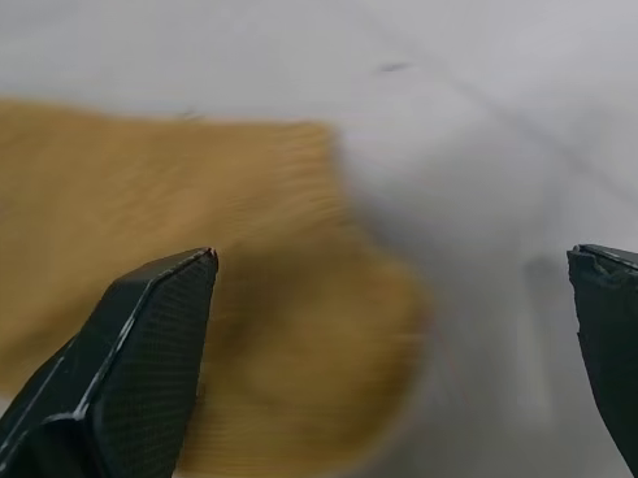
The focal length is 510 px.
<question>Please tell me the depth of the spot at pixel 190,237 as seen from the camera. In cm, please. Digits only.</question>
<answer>12.1</answer>
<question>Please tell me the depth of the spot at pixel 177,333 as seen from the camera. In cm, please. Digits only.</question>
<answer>8.2</answer>
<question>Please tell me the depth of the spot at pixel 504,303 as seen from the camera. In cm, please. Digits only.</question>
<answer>11.6</answer>
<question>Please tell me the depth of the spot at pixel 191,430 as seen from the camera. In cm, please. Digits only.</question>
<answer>9.6</answer>
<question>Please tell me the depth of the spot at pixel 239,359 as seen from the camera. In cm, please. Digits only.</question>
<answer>10.3</answer>
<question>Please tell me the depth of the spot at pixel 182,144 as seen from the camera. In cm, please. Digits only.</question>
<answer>14.1</answer>
